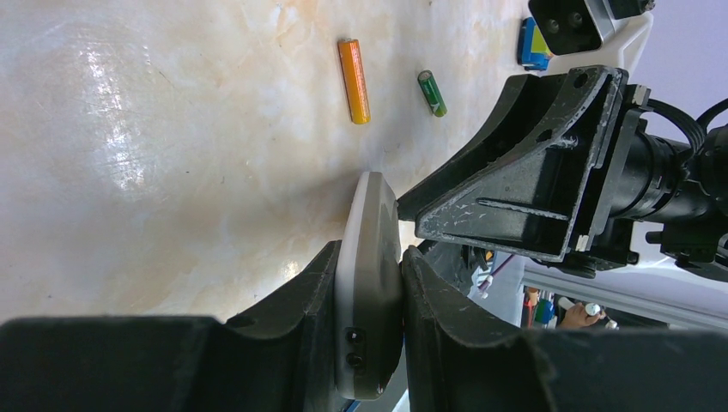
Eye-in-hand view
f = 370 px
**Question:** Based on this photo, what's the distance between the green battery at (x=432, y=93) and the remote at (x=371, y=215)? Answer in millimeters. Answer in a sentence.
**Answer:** The actual distance between the green battery at (x=432, y=93) and the remote at (x=371, y=215) is close to 159 mm.

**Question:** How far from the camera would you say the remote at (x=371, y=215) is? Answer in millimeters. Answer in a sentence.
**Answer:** The remote at (x=371, y=215) appears at a camera distance of 149 mm.

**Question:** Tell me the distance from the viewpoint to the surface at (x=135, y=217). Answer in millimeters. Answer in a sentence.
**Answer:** The depth of the surface at (x=135, y=217) is 119 mm.

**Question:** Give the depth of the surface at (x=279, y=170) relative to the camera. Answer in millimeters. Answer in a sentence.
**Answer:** The distance between the lens and the surface at (x=279, y=170) is 169 mm.

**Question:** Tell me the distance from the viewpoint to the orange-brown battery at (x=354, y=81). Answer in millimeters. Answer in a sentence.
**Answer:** From where the picture was taken, the orange-brown battery at (x=354, y=81) is about 193 mm away.

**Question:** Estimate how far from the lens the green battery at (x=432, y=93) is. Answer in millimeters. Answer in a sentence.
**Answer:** The green battery at (x=432, y=93) is at a depth of 274 mm.

